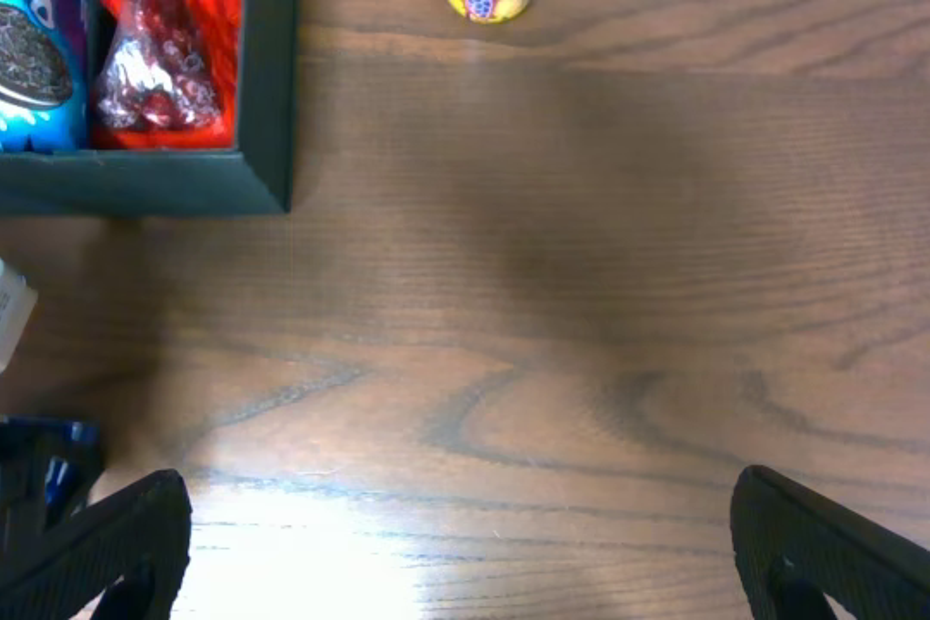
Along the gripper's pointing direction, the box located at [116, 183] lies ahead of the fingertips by 18.6 centimetres.
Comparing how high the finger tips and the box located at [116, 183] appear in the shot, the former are lower.
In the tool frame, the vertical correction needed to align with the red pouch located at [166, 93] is 5.3 centimetres up.
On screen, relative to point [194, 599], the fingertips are higher.
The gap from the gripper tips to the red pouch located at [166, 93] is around 26.9 centimetres.
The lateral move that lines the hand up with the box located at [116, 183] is 15.8 centimetres to the left.
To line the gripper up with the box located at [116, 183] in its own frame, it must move 1.7 centimetres up.
